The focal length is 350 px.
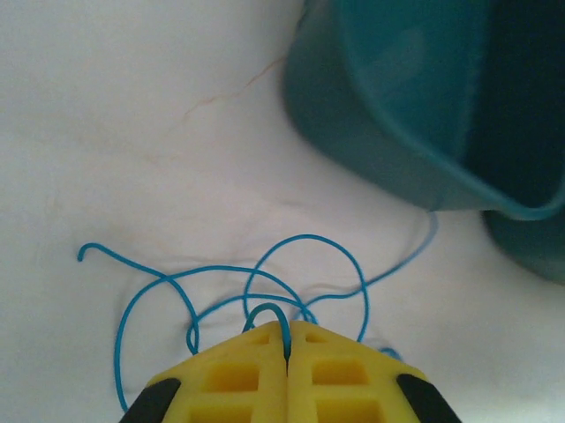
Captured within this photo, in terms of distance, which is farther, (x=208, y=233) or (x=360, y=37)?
(x=360, y=37)

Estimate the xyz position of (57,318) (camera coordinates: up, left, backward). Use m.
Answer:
(-0.039, 0.081, -0.124)

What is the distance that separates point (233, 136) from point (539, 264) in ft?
0.748

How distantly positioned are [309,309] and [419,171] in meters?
0.084

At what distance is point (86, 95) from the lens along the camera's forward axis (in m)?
0.135

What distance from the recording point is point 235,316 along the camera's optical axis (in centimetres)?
15.5

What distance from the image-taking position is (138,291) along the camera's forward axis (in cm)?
13.7

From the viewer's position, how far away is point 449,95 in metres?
0.239

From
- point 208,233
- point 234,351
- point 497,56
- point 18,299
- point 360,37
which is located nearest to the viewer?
point 234,351

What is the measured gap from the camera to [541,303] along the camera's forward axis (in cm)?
27.3

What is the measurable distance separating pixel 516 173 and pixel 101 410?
9.25 inches

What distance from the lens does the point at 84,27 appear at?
0.451 ft

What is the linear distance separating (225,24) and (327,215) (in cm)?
10.7

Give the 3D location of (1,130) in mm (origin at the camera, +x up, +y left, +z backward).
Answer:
(28, 100, -122)

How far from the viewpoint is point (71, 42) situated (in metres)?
0.135

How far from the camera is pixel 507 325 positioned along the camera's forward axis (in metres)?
0.249

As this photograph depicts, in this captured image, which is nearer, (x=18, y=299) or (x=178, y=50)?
(x=18, y=299)

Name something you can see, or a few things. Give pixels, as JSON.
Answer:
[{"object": "blue cable", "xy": [305, 238]}]
